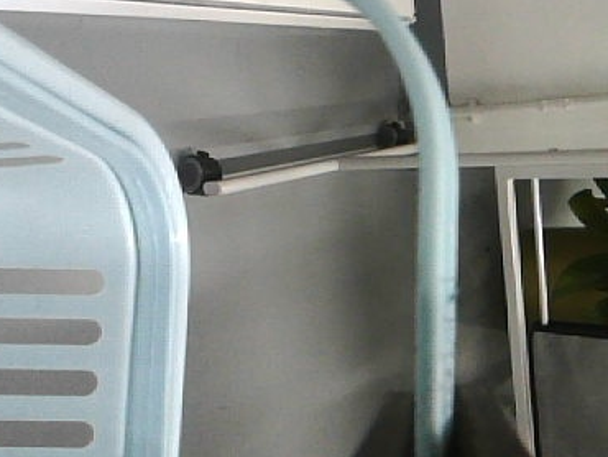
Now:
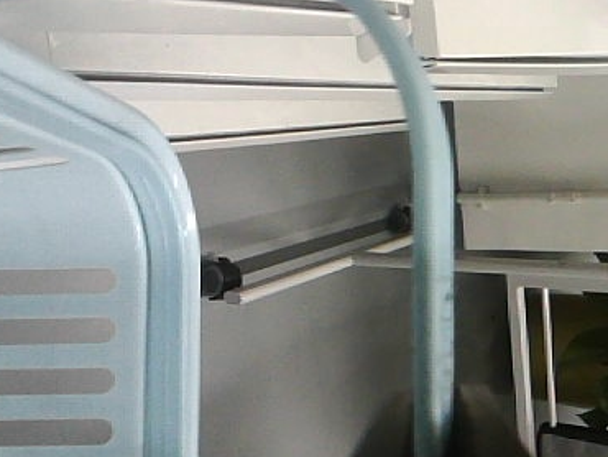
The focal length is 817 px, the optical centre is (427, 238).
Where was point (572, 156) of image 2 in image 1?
[564, 61]
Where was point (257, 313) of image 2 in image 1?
[238, 208]
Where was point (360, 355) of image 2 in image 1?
[349, 271]
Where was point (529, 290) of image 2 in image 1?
[519, 183]
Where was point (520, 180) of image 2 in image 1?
[511, 89]
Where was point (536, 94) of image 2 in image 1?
out of view
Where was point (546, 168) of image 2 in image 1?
[537, 75]
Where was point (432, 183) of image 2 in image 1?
moved
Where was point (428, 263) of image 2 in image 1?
moved
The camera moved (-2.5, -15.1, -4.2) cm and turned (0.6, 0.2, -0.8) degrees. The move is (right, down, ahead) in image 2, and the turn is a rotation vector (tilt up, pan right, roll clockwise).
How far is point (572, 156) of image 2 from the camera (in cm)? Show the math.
Same point in image 1: (564, 61)
Lens distortion: small
Without the rotation = (564, 61) rotated by (-0.6, -0.2, 0.8) degrees = (563, 72)
Parallax in y = 72 - 156 = -84 px
Pixels from centre = 72 - 238 = -166 px
Depth = (focal length * move down - pixels from centre * move ahead) / parallax = (817 * (-15.1) - (-166) * (-4.2)) / (-84) = (-12336.7 - 697.2) / (-84) = -13033.9 / (-84) = 155.2 cm
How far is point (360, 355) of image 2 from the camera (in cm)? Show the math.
Same point in image 1: (349, 271)
Lens distortion: small
Without the rotation = (349, 271) rotated by (-0.6, -0.2, 0.8) degrees = (346, 278)
Parallax in y = 278 - 355 = -77 px
Pixels from centre = 278 - 238 = 40 px
Depth = (focal length * move down - pixels from centre * move ahead) / parallax = (817 * (-15.1) - 40 * (-4.2)) / (-77) = (-12336.7 - (-168)) / (-77) = -12168.7 / (-77) = 158.0 cm
